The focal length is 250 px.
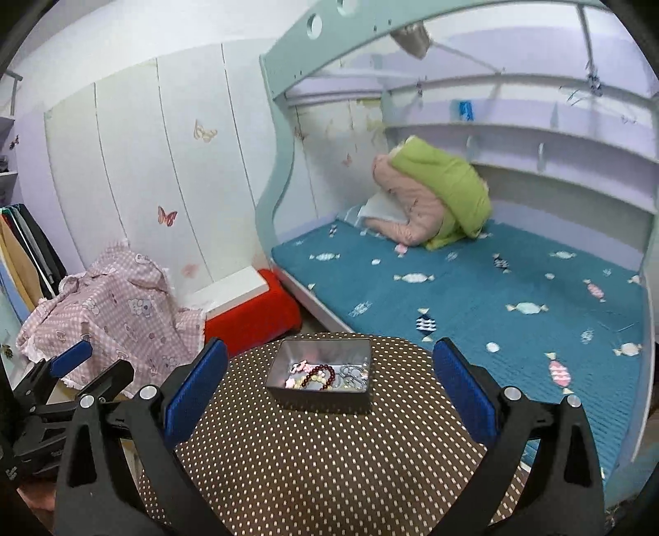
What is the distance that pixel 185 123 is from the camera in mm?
1060

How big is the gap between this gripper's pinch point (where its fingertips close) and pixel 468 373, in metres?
0.072

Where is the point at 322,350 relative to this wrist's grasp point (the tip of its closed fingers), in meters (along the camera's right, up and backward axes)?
(-0.011, -0.093, -0.261)

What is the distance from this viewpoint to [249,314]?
50.42 inches

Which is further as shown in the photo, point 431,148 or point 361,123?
point 361,123

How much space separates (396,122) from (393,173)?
735 mm

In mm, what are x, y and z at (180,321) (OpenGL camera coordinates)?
(-769, -272, -1137)

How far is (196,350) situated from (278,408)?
974 millimetres

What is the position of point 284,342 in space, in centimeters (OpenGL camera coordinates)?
(-7.2, -11.9, -39.2)

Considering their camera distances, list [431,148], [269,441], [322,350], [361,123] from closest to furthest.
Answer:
[269,441], [322,350], [431,148], [361,123]

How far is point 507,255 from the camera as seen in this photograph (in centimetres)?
102.4

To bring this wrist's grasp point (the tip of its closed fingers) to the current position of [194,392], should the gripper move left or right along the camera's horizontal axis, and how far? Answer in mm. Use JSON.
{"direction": "left", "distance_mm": 52}

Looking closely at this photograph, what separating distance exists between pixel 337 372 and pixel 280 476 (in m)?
0.196

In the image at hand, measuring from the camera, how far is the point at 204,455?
10.86 inches

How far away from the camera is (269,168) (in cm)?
141.9

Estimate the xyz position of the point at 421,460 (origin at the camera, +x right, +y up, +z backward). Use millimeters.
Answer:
(116, -240, -235)

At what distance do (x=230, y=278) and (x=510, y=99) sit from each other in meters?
1.961

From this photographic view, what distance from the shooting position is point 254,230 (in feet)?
4.947

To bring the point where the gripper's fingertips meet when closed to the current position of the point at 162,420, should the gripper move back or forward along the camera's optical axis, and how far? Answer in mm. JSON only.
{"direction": "back", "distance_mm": 71}

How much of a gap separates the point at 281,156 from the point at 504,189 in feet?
4.492

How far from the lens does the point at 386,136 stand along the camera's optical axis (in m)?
1.763

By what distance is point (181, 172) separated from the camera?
1.157 m

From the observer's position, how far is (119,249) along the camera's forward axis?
1.015 metres

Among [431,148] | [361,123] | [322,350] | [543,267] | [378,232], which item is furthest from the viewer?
[361,123]

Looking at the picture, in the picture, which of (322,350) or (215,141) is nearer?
(322,350)

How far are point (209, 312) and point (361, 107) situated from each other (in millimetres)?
1670

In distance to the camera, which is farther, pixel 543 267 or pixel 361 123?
pixel 361 123
